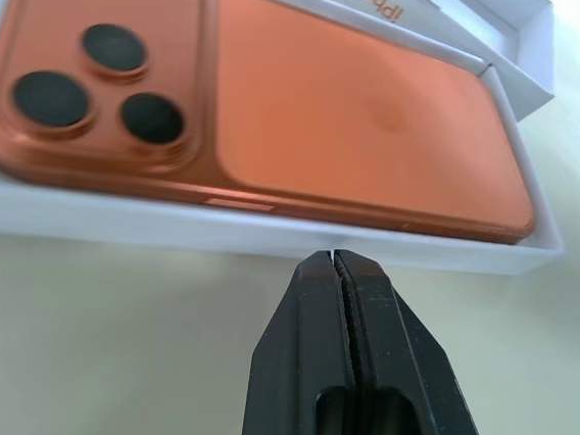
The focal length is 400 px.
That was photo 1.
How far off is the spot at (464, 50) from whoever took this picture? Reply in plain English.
That's 16.0 cm.
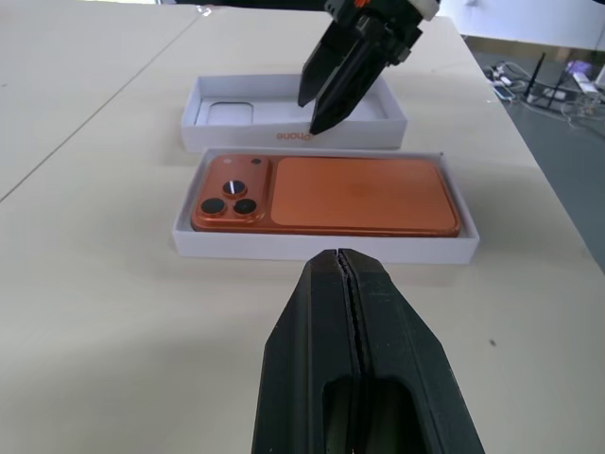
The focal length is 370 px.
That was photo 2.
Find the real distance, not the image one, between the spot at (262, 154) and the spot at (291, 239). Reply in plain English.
8.1 cm
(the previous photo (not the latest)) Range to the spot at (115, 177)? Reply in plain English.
Looks like 8.1 cm.
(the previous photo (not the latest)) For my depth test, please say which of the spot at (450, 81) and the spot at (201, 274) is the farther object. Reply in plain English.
The spot at (450, 81) is more distant.
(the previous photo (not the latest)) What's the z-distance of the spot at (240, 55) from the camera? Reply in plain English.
Close to 10.6 cm.
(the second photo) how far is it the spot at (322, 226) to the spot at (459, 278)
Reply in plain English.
About 8.5 cm apart.
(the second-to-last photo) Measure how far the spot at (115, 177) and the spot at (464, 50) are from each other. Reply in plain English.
My estimate is 14.3 cm.
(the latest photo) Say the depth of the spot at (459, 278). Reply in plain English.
About 21.4 cm from the camera.
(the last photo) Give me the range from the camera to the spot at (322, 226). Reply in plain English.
21.5 cm.
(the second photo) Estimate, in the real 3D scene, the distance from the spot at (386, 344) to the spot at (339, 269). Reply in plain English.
Around 2.1 cm, point to point.
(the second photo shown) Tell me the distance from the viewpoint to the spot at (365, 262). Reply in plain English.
Maybe 8.2 cm.
